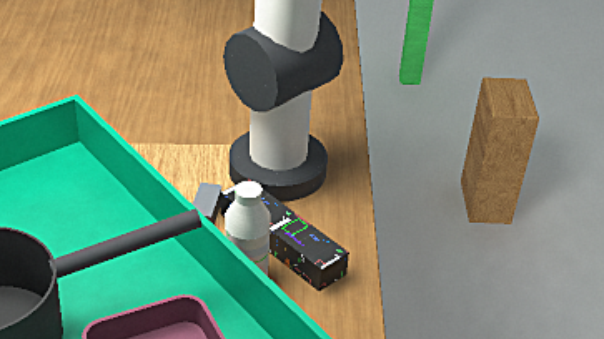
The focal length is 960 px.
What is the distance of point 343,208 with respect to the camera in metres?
1.279

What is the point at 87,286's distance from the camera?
113.0cm

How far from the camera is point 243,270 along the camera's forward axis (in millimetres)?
1081

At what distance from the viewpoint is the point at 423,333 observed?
7.395ft

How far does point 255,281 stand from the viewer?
106.8cm

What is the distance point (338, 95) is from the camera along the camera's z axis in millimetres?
1496

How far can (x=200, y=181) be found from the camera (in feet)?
4.285
